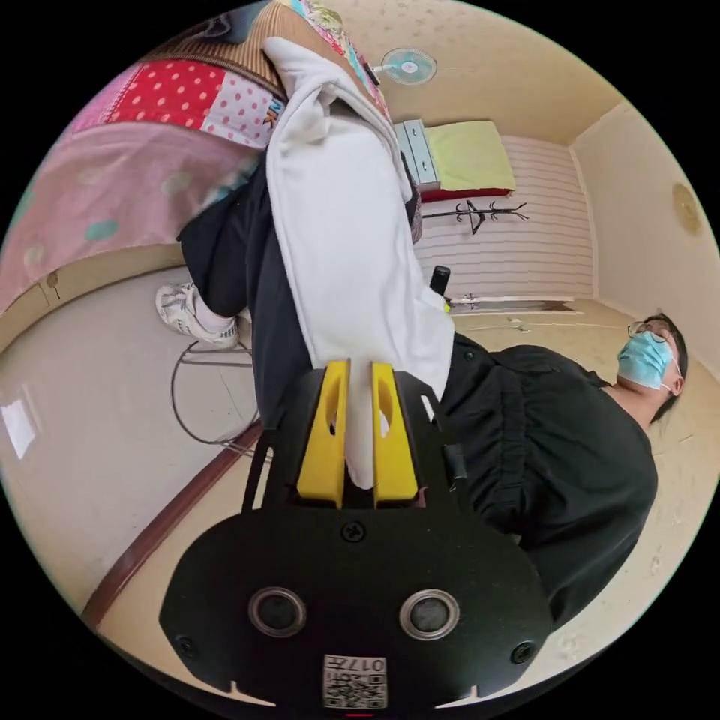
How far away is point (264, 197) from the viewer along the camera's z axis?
0.24 m

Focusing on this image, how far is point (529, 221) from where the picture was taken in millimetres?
2220

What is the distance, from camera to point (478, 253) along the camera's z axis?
2.80 meters

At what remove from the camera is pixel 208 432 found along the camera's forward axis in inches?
35.39

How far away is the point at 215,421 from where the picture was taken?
0.95 metres

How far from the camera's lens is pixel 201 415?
867 mm

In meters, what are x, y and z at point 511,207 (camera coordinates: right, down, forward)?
(2.285, -2.501, 2.233)

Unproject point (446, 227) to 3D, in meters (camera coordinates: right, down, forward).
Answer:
(1.309, -2.233, 2.788)

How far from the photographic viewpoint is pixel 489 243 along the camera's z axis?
266.0 cm

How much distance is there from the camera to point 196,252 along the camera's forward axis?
1.165 ft

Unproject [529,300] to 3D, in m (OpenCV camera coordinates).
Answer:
(2.152, -0.886, 2.189)

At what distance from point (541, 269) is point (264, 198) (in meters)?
4.00

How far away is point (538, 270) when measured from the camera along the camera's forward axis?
8.244ft
